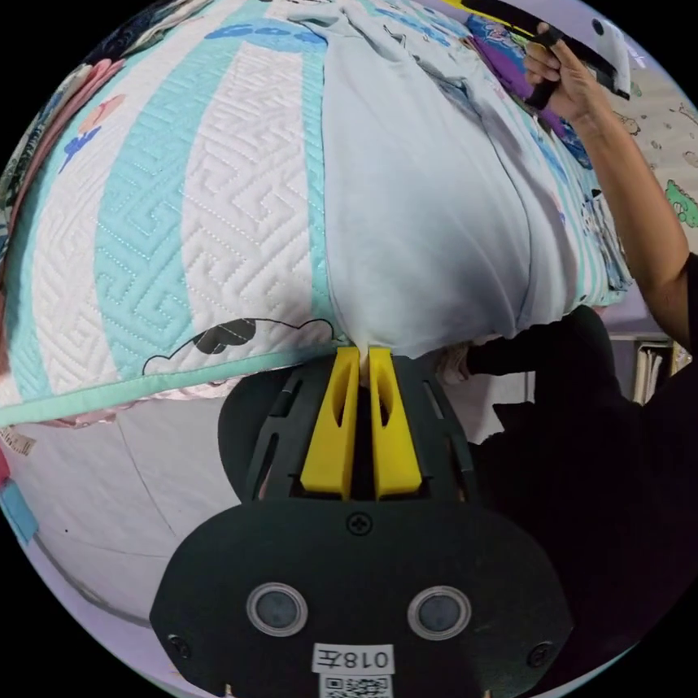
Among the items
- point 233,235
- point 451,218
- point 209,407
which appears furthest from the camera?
point 209,407

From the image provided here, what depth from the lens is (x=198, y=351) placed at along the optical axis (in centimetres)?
11.4

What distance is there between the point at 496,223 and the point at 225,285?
0.707 ft

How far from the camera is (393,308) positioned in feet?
0.508

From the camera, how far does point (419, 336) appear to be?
0.174 metres

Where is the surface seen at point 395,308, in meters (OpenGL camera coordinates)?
(0.032, 0.028, -0.156)

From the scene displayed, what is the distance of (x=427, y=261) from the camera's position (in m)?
0.148

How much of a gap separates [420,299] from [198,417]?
0.645 m

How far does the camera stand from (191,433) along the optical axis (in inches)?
21.16

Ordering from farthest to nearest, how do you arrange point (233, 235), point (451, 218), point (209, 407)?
point (209, 407), point (451, 218), point (233, 235)

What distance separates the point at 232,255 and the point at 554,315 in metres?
0.363

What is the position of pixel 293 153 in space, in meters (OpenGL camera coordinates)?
(-0.035, 0.113, -0.103)

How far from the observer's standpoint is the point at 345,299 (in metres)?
0.140

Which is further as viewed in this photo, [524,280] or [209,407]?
[209,407]

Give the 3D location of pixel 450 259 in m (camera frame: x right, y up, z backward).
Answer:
(0.074, 0.067, -0.152)

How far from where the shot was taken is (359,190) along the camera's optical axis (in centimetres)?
12.0

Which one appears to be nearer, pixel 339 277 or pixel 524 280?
pixel 339 277

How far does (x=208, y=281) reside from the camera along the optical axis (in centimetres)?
10.3

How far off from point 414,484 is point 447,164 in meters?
0.207

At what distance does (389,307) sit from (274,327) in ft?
0.250

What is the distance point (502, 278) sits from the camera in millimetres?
181

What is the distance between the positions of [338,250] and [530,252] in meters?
0.214

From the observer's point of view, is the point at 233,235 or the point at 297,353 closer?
the point at 233,235
